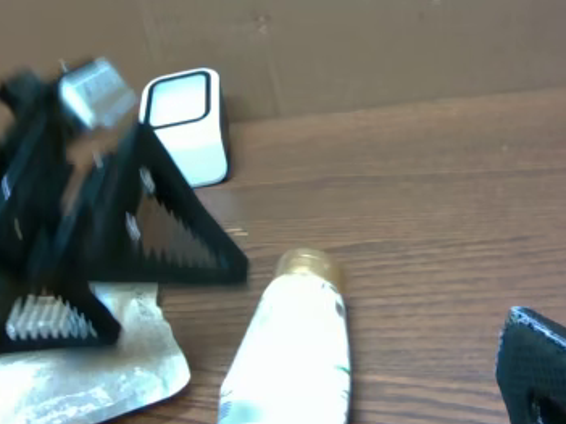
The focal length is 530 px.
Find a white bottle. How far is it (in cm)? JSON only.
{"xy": [287, 379], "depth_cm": 24.5}
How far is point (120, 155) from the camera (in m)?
0.191
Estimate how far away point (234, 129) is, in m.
0.662
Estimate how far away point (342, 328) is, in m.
0.287
